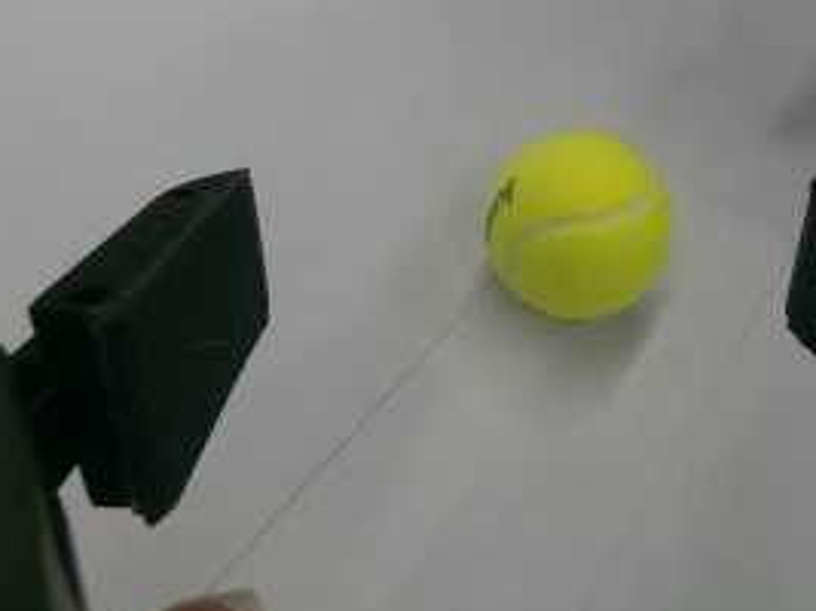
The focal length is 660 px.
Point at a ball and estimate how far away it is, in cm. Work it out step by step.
Location: (579, 224)
Opposite edges: (580, 132), (580, 319)
Span in the image = 319 - 132 = 187 px
True span ≈ 6.3 cm
Distance = focal length × true span / span in the image = 660 × 6.3 / 187 = 22.2 cm
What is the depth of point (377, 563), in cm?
19.8
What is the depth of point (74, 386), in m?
0.068
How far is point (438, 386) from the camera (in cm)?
23.2
